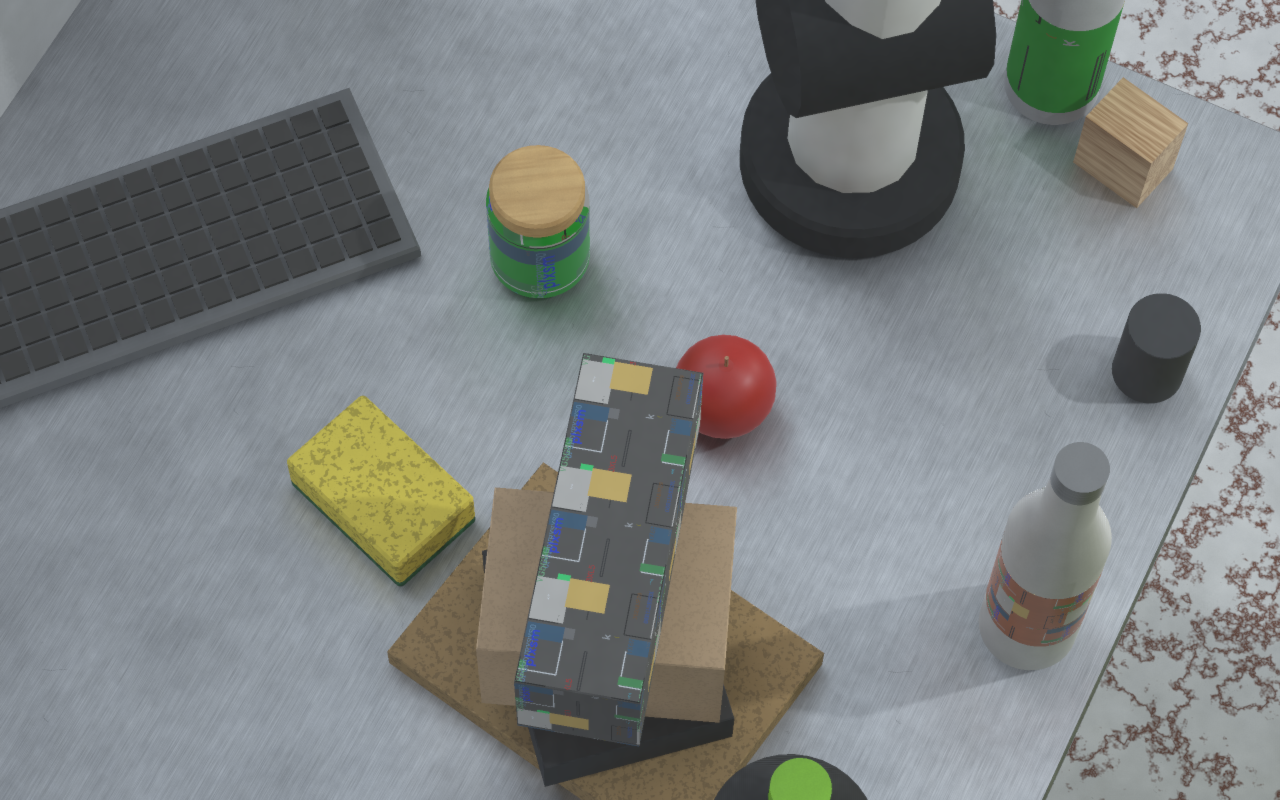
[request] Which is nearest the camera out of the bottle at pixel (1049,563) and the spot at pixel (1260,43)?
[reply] bottle at pixel (1049,563)
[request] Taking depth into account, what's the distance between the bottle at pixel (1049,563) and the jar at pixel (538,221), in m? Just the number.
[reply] 0.39
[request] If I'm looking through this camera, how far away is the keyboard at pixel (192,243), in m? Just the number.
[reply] 1.92
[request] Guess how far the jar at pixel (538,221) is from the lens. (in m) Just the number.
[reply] 1.84
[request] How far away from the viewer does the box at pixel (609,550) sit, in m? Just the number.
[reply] 1.62
